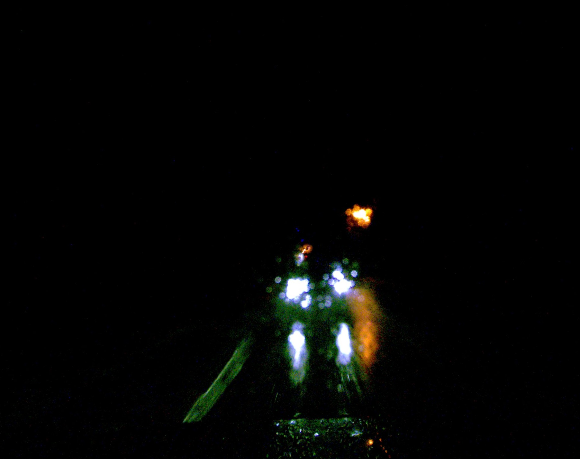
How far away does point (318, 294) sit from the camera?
8807mm

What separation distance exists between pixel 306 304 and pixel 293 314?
0.51 m

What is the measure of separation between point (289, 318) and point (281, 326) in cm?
120

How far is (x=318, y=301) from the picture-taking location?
8.75 m

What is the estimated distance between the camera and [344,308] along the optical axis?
1019 centimetres

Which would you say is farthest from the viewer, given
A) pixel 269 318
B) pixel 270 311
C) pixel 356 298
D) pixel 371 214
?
pixel 371 214

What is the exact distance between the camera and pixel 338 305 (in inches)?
345

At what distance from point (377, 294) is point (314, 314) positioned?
662 centimetres

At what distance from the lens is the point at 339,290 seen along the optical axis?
9635mm

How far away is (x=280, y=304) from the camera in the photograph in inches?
494

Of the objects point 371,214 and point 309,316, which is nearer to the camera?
point 309,316

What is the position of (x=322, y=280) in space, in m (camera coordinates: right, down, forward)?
(1.09, 1.70, 9.70)

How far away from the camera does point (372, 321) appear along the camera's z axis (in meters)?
7.60

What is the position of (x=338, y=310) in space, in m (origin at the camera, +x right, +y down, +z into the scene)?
(1.48, 2.49, 8.77)

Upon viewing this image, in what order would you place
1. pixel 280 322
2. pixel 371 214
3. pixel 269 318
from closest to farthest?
pixel 280 322 → pixel 269 318 → pixel 371 214

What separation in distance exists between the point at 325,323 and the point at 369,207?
79.8 feet

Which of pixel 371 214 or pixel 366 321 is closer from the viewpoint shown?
pixel 366 321

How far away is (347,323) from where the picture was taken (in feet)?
25.2

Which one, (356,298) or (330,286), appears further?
(356,298)

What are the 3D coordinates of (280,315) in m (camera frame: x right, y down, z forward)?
(-0.35, 2.87, 9.66)

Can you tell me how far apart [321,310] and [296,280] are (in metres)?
1.40

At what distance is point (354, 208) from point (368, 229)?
5.87 meters

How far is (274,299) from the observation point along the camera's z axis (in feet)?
46.8
